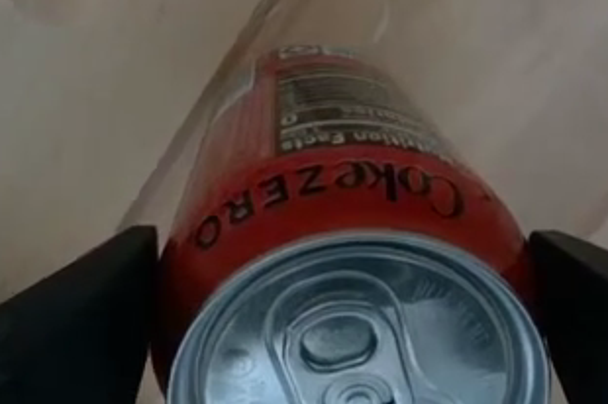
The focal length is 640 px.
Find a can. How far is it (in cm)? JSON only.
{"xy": [350, 363], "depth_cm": 9.1}
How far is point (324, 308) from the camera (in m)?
0.089
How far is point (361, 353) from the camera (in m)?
0.091
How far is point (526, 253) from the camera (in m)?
0.096
